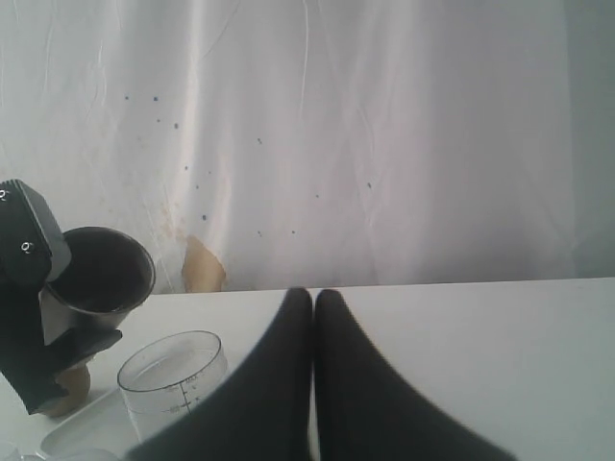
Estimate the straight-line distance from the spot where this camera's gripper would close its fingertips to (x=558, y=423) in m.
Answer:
0.428

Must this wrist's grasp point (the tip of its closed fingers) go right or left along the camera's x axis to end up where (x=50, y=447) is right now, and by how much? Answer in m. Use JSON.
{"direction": "left", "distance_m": 0.290}

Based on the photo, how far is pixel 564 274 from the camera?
792 millimetres

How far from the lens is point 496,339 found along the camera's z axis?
1.954 feet

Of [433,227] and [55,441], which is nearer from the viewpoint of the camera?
[55,441]

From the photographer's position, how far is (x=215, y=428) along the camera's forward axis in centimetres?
6.2

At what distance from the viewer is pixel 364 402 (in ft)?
0.229

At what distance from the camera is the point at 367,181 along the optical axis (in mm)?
832

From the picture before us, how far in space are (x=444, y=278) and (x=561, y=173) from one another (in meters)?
0.256

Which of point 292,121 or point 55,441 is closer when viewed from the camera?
point 55,441

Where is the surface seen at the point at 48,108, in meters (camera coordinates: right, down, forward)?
(-0.515, -0.203, 0.954)

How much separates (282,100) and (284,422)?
0.796 meters

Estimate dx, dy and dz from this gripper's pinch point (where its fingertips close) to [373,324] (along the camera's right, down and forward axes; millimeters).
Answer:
(97, 135, 579)

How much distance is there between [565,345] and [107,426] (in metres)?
0.542

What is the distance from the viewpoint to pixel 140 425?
0.428m

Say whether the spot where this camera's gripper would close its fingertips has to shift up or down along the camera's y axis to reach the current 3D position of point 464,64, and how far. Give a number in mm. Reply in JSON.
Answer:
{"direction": "up", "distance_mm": 259}

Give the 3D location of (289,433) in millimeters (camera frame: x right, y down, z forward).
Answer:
(-2, 28, 60)

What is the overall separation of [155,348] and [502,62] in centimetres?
62.9

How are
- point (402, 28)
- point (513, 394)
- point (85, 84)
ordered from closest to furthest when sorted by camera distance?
point (513, 394)
point (402, 28)
point (85, 84)

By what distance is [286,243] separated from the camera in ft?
2.987

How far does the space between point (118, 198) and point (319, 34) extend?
1.722 ft

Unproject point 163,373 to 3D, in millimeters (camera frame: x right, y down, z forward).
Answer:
(-142, 163, 475)

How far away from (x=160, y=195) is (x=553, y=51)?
2.391 feet

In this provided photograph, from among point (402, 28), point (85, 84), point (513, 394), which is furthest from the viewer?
point (85, 84)

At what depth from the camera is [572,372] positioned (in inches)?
20.00

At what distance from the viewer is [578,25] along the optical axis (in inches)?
27.08

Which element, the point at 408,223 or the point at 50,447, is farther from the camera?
the point at 408,223
